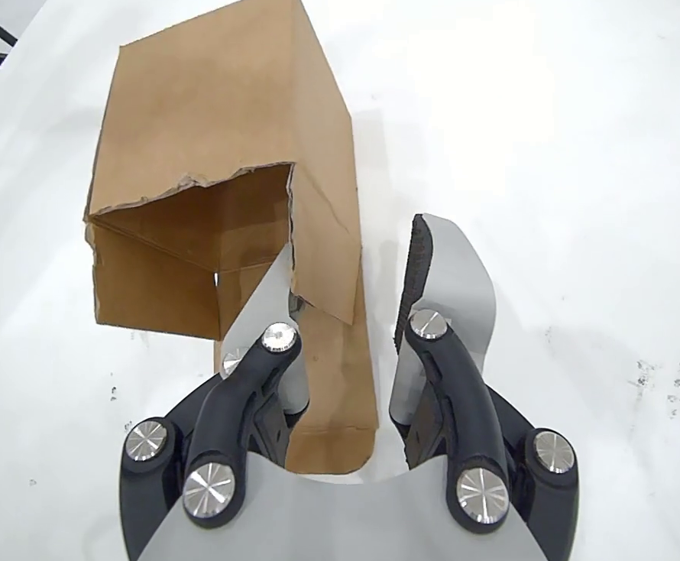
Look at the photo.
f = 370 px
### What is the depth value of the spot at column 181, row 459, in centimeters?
It's 7.6 centimeters away.

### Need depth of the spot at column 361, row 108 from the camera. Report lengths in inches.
The depth is 7.9 inches.

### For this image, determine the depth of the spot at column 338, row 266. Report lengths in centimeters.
Approximately 13.7 centimeters.

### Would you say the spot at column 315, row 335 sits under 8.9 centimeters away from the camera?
no

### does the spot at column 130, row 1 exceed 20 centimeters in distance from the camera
yes

